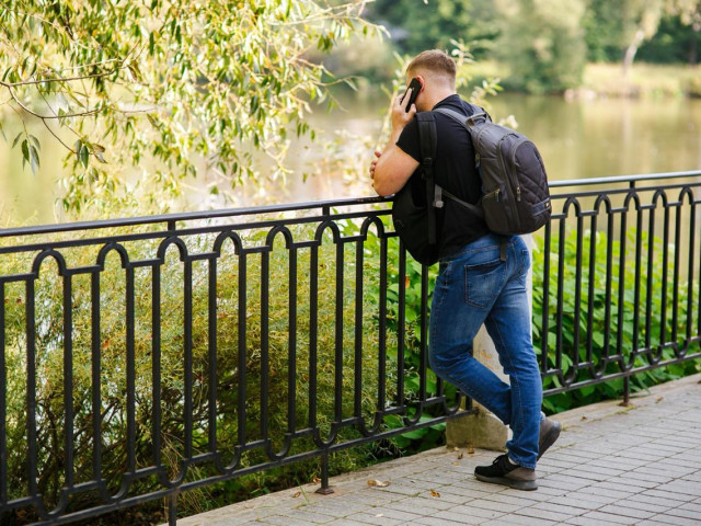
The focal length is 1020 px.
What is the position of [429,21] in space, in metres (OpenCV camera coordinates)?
(4.86, -14.78, 62.50)

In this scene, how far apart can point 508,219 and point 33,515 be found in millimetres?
2694

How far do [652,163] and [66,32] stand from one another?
25615mm

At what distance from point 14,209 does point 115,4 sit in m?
1.77

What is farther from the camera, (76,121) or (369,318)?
(76,121)

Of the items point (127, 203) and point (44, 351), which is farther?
point (127, 203)

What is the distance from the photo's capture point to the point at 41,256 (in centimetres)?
351

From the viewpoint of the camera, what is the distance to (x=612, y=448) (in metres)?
5.10

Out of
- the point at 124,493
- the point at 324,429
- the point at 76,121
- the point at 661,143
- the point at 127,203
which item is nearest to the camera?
the point at 124,493

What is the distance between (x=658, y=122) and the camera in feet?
139

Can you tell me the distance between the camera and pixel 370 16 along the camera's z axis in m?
63.7

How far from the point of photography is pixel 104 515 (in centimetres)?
503

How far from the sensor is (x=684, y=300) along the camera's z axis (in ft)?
27.8

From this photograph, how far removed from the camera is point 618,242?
8.48 meters

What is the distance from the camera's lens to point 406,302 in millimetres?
5891

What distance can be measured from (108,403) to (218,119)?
3.25 m

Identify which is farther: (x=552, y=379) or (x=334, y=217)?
(x=552, y=379)

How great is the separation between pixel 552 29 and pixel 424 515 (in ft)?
188

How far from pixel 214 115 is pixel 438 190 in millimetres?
3437

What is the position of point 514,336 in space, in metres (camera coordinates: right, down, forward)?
(0.71, 0.32, 4.45)

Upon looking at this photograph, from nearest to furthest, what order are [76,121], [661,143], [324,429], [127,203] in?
[324,429] → [127,203] → [76,121] → [661,143]

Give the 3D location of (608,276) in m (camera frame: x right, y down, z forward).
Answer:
(1.45, 0.08, 5.75)

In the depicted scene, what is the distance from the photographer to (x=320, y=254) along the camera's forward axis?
16.2 ft
